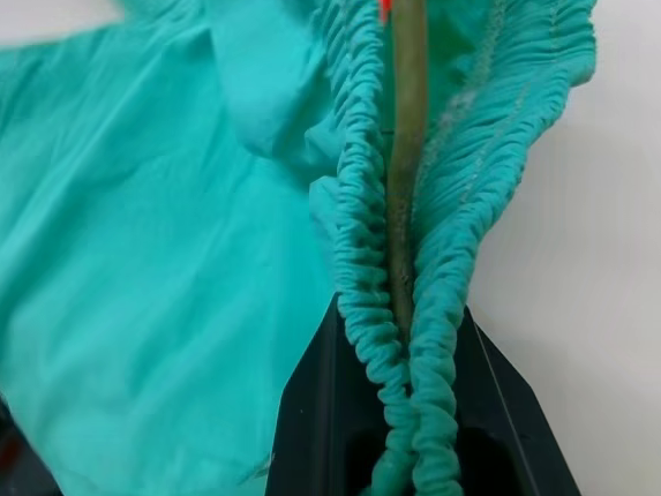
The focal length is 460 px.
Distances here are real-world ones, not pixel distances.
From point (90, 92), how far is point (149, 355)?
14.4 centimetres

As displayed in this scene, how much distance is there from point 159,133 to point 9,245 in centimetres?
8.8

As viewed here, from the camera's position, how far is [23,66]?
0.807 ft

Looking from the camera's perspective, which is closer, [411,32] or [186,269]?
[411,32]

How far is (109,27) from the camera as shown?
0.25 meters

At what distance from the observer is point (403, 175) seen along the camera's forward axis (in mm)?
72

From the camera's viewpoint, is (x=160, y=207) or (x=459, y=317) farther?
(x=160, y=207)

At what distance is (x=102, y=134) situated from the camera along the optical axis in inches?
8.73

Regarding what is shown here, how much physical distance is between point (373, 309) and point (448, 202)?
2.1 cm

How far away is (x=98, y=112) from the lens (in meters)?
0.23

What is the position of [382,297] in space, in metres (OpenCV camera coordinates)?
(0.008, 0.007, 0.067)

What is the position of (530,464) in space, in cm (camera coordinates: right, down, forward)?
(2.4, 2.6, 5.4)

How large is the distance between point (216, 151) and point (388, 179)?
15.0 cm

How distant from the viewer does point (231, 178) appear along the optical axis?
0.652 ft

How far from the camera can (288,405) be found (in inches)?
2.41

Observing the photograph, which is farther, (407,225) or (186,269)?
(186,269)

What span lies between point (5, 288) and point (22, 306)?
0.01 metres

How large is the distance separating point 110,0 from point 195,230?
16.6cm

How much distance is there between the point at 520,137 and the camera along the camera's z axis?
73mm

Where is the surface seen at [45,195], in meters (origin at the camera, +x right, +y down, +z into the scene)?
(-0.137, -0.025, 0.221)

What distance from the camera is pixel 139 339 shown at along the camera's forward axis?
18.2 cm
